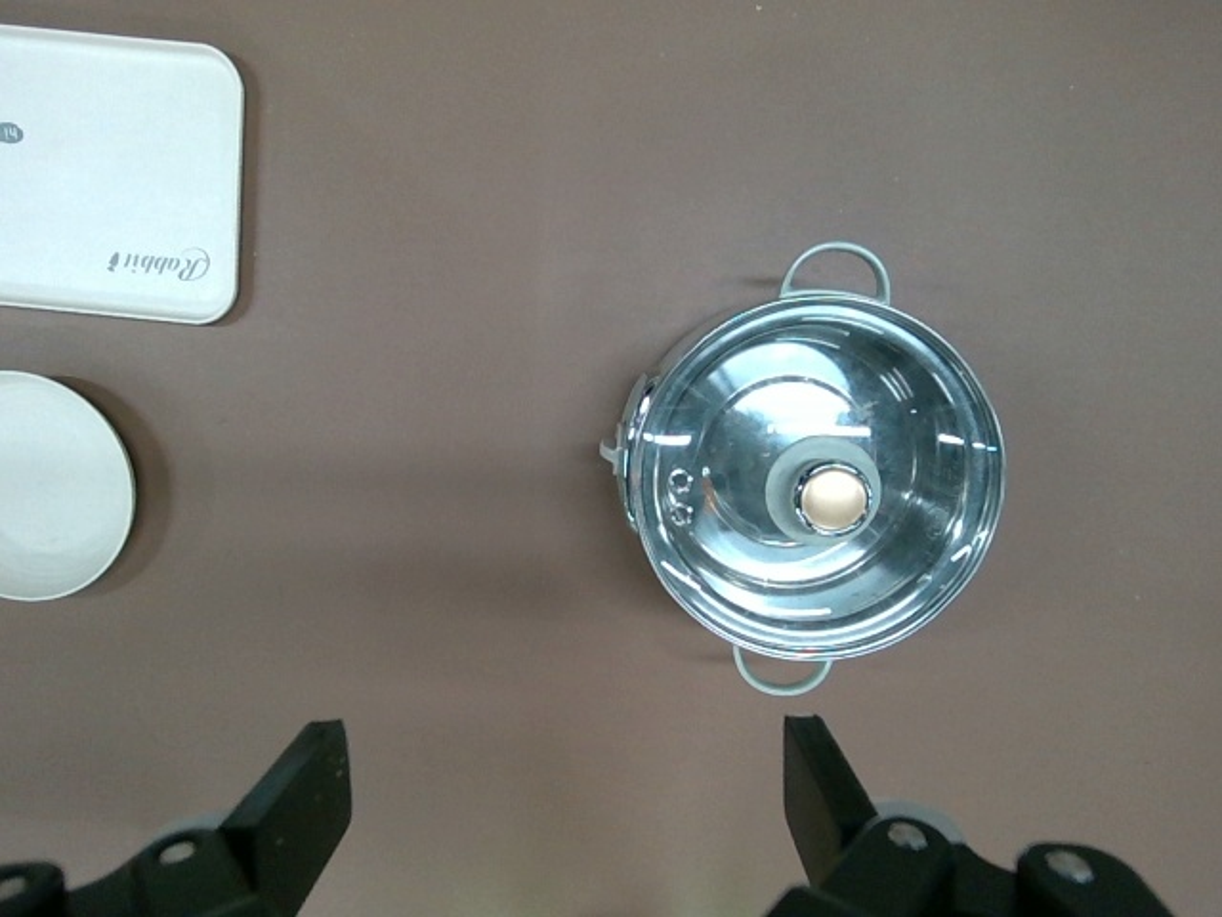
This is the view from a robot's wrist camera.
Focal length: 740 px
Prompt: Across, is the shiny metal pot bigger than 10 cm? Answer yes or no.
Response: Yes

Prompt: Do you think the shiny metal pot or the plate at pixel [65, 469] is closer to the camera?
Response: shiny metal pot

